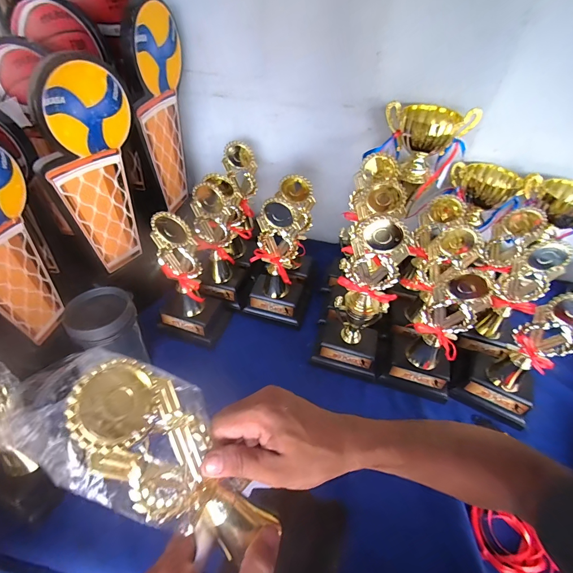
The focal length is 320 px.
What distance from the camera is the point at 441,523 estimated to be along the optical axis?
41.8cm

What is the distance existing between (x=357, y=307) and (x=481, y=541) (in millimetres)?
328

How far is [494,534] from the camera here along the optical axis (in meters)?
0.418

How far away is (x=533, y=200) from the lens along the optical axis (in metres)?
0.576

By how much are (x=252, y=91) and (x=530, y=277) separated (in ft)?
1.891

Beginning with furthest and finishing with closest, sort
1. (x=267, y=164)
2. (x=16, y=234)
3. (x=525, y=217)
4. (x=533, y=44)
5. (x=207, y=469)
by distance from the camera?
1. (x=533, y=44)
2. (x=267, y=164)
3. (x=525, y=217)
4. (x=16, y=234)
5. (x=207, y=469)

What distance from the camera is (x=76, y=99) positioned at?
0.411 metres

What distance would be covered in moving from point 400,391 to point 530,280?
269 mm

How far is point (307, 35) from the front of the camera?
1.751ft

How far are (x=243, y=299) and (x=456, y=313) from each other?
373mm

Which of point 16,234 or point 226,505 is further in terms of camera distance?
point 16,234

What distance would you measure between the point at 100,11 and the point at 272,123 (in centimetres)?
31.1

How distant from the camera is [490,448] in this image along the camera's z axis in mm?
314

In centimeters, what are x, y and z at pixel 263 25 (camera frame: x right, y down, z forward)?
(-3.8, -43.7, 54.0)

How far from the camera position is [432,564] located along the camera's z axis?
1.295ft

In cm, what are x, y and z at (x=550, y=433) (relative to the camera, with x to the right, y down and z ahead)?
(40.8, 22.7, 49.8)

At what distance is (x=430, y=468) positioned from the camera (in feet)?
1.003

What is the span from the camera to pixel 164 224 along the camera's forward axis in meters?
0.456

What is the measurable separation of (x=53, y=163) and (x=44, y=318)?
0.228 m

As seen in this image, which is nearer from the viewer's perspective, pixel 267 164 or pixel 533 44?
pixel 267 164

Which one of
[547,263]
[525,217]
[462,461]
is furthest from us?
[525,217]

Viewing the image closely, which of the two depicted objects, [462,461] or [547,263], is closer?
[462,461]

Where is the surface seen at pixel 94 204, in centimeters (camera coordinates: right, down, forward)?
(-29.2, -12.4, 49.1)
